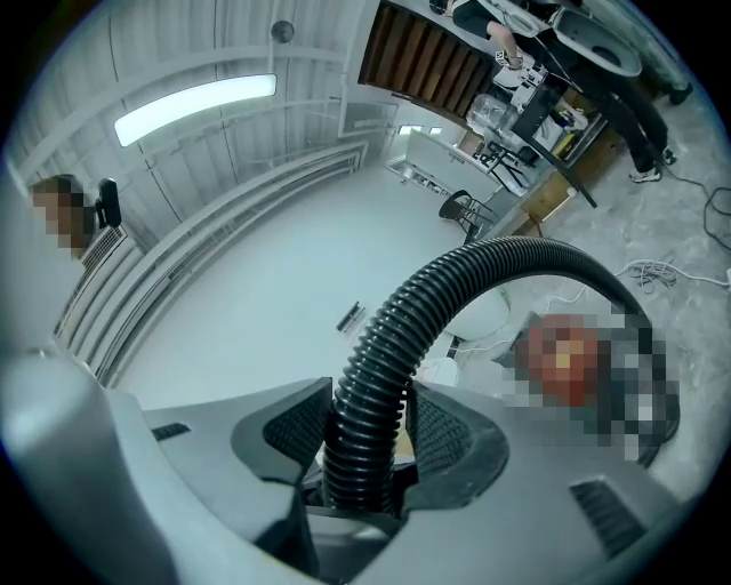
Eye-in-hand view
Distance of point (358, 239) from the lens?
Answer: 187.3 cm
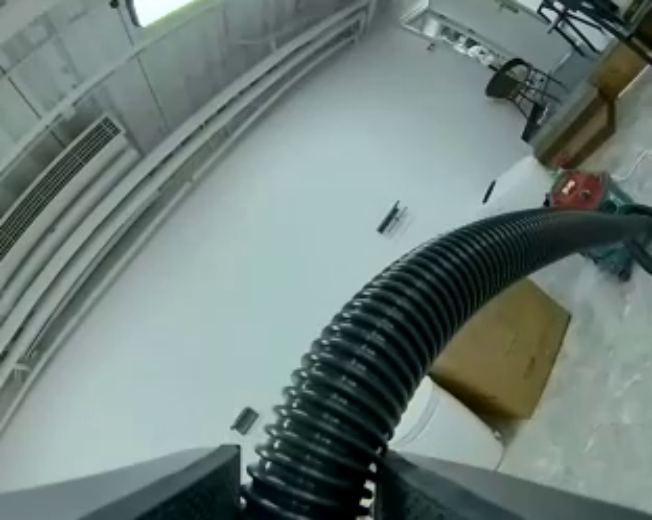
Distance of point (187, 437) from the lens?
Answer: 172.8 cm
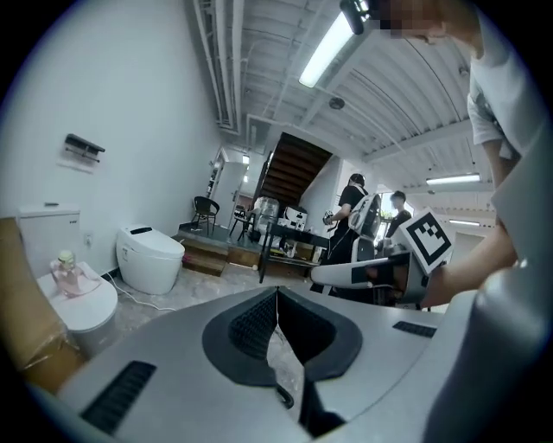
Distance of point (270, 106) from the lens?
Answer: 181.8 cm
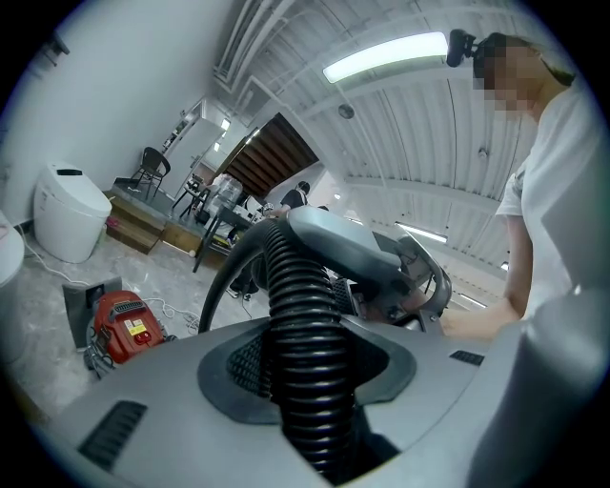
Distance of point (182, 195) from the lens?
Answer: 204.8 cm
